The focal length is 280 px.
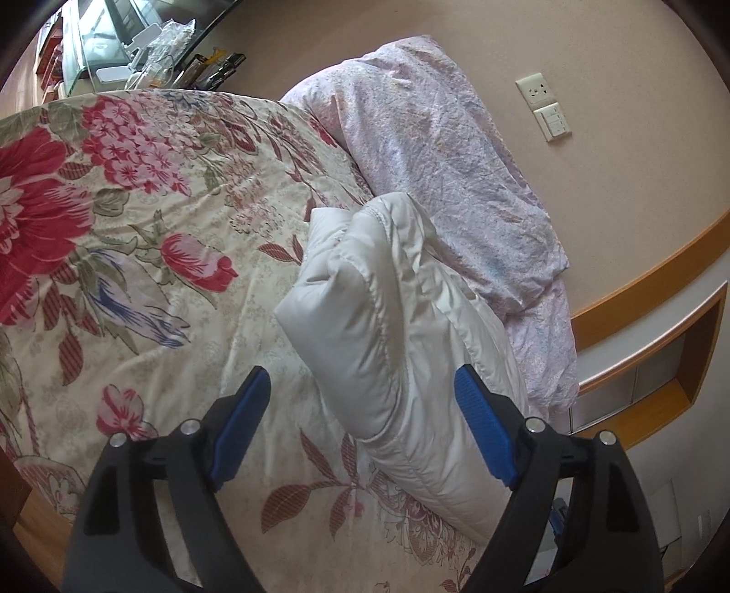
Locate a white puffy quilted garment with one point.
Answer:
(392, 319)

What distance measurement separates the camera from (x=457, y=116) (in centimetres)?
42.2

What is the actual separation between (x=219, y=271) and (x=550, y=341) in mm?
742

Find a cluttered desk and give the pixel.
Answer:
(146, 49)

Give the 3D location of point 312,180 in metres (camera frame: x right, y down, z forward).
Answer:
(-0.056, -0.129, 0.287)

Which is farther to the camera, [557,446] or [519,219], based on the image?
[519,219]

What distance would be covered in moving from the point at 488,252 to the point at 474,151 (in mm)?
198

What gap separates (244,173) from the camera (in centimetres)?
18.8

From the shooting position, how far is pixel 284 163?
250mm

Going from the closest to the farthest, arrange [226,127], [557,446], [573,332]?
[557,446] < [226,127] < [573,332]

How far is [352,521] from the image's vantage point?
133 mm

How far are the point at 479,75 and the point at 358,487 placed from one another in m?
0.764

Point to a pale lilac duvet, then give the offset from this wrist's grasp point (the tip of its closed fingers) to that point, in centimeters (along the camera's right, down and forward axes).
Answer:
(437,159), offset (13.6, -28.8, 32.9)

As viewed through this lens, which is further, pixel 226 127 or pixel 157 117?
pixel 226 127

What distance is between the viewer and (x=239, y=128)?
19.4 cm

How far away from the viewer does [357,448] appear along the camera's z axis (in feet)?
0.565

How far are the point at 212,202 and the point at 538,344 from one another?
71.9cm

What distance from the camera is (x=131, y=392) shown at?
73 mm

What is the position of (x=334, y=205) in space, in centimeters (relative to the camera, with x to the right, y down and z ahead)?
(-3.4, -10.5, 30.6)

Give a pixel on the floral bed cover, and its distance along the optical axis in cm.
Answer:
[136, 227], 9.8 cm

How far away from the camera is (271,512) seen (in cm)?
9.8
